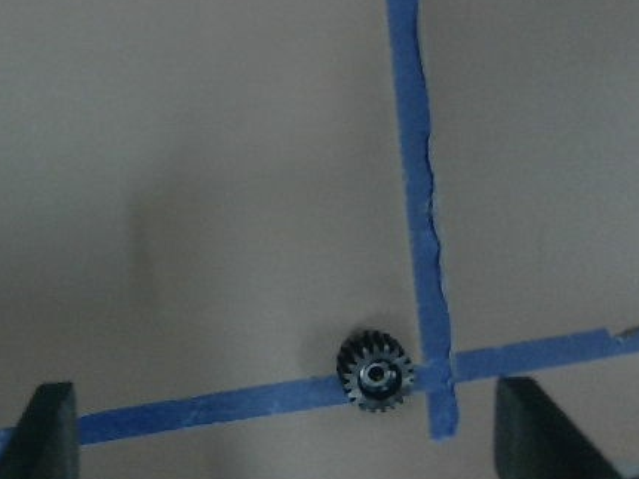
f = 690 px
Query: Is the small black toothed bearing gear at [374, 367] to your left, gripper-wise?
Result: No.
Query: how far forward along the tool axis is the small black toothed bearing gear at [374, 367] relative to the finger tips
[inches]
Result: 1.8 inches.
